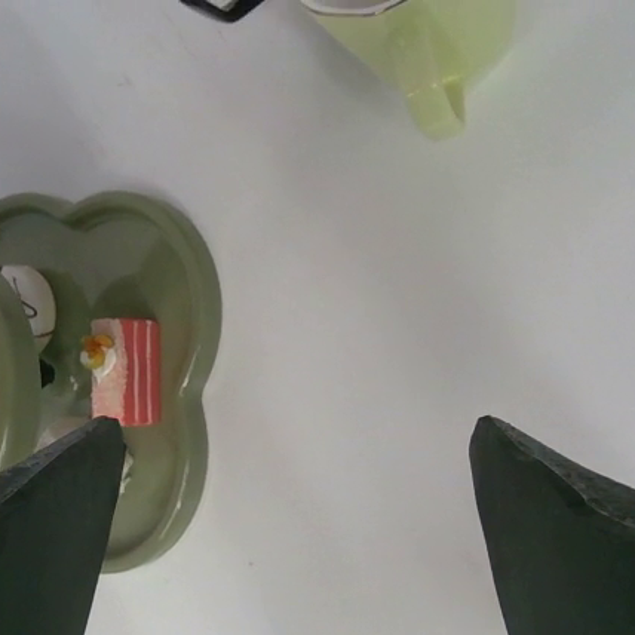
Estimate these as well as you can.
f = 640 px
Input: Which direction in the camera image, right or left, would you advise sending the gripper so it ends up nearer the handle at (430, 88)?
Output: right
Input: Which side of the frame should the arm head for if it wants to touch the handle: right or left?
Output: right
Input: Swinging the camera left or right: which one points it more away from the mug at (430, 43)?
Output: left
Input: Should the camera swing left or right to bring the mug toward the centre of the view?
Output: right
